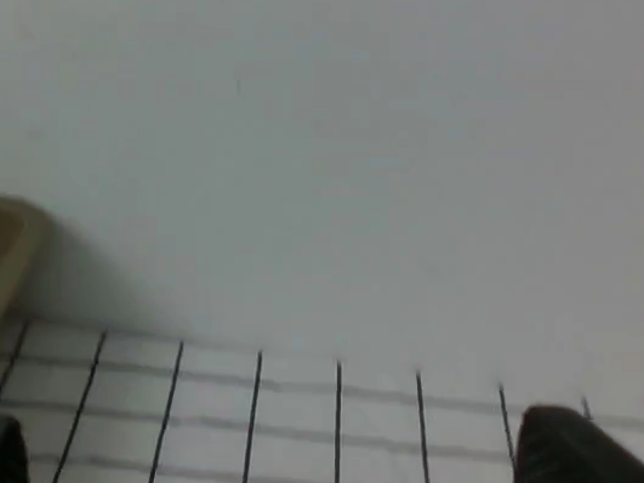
* **true distance the spot at pixel (450, 191) to the spot at pixel (233, 112):** 0.106 meters
* **camera range to the spot at pixel (130, 452):** 0.504 meters
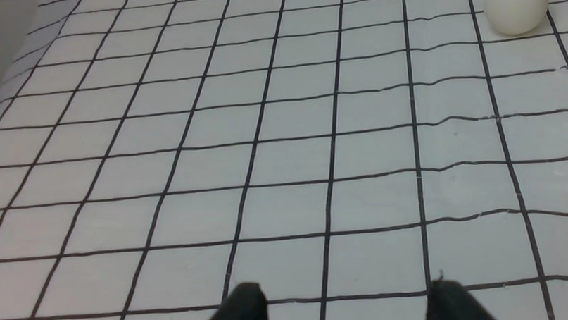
* **true distance the spot at pixel (424, 25) to the spot at pixel (130, 55):** 0.210 meters
* **camera range to the spot at pixel (317, 71):** 0.409 meters
